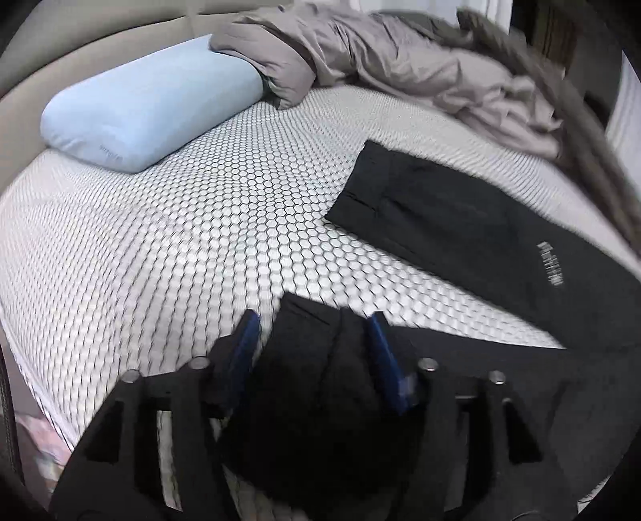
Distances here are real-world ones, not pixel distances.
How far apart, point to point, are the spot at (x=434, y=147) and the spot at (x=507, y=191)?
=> Around 0.144 m.
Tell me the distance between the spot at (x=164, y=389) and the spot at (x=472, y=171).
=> Around 0.431 m.
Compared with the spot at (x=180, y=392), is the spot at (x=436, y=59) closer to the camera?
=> No.
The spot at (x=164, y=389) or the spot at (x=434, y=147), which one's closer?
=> The spot at (x=164, y=389).
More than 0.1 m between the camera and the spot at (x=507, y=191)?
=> Yes.
